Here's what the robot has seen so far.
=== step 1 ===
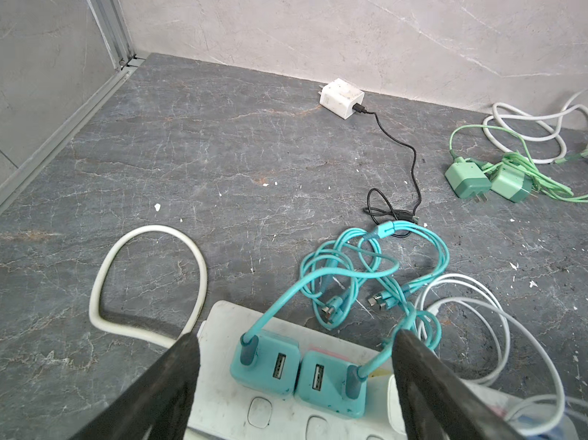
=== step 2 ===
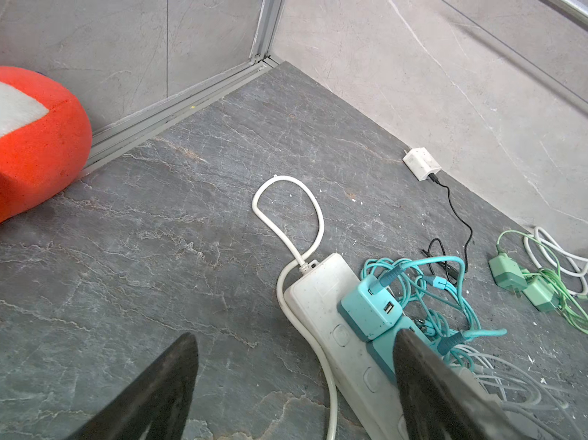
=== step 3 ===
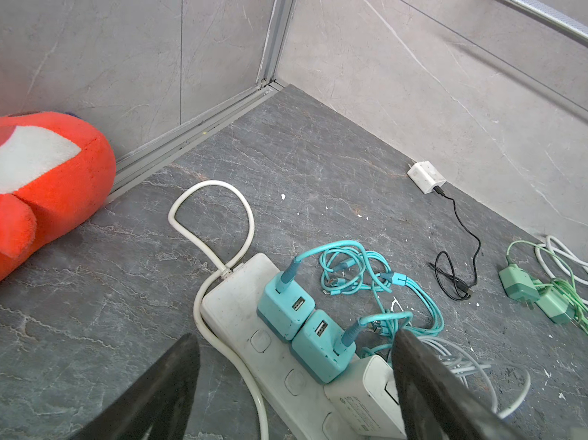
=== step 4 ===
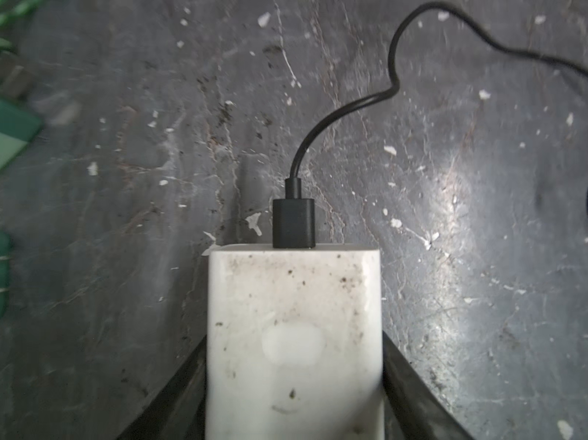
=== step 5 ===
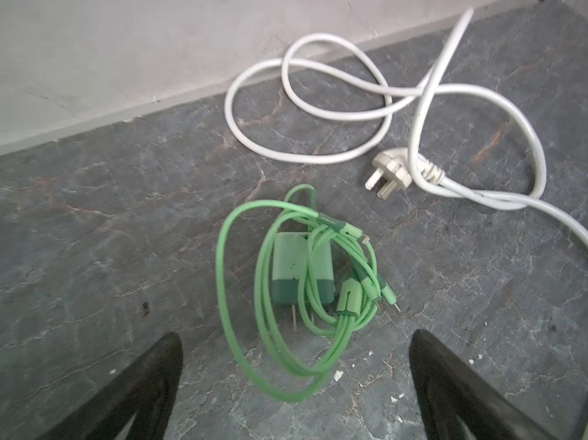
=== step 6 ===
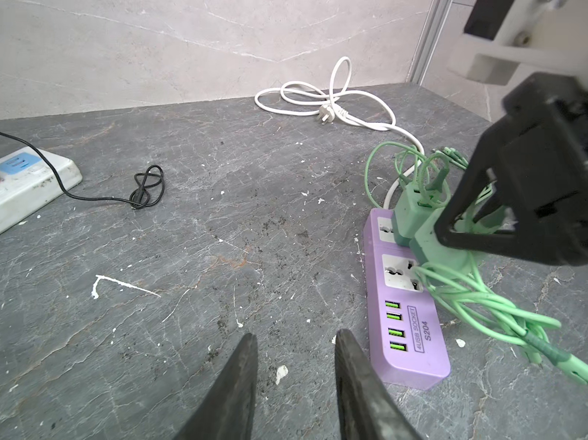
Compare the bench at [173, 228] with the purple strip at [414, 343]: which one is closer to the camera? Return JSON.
{"value": "purple strip"}
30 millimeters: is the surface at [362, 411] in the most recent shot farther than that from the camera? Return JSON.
{"value": true}
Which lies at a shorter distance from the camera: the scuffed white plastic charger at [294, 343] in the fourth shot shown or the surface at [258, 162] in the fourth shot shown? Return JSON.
{"value": "scuffed white plastic charger at [294, 343] in the fourth shot shown"}
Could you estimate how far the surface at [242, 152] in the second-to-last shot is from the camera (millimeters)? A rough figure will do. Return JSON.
{"value_mm": 230}
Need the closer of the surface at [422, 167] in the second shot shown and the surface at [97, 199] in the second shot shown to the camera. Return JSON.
{"value": "surface at [97, 199] in the second shot shown"}
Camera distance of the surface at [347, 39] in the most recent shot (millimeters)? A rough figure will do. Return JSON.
{"value_mm": 593}
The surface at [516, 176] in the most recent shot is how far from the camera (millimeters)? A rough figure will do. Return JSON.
{"value_mm": 105}
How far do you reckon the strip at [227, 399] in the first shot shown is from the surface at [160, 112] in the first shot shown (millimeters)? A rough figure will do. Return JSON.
{"value_mm": 375}
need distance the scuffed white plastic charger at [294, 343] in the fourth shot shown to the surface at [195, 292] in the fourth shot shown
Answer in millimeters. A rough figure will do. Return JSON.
{"value_mm": 70}
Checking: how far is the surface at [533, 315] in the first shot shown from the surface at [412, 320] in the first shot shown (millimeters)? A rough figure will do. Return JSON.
{"value_mm": 174}
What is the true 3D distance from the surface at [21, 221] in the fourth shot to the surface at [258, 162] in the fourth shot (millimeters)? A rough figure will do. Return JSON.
{"value_mm": 124}
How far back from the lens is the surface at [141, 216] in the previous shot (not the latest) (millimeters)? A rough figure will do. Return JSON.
{"value_mm": 206}
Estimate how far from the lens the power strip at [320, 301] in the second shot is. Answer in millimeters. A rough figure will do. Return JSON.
{"value_mm": 242}
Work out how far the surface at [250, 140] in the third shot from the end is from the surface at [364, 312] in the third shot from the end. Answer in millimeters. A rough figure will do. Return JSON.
{"value_mm": 99}
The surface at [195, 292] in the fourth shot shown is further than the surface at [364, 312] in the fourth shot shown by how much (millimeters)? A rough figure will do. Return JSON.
{"value_mm": 52}
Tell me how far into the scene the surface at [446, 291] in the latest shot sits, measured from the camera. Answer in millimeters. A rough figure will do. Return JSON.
{"value_mm": 178}
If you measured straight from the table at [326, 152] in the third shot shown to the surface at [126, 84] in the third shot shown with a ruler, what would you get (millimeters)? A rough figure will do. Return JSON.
{"value_mm": 324}
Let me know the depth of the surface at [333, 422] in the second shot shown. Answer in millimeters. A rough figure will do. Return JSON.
{"value_mm": 218}
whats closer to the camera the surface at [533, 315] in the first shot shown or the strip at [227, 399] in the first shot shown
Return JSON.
{"value": "strip at [227, 399] in the first shot shown"}
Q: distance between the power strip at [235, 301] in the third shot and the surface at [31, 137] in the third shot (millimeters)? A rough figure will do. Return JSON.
{"value_mm": 199}
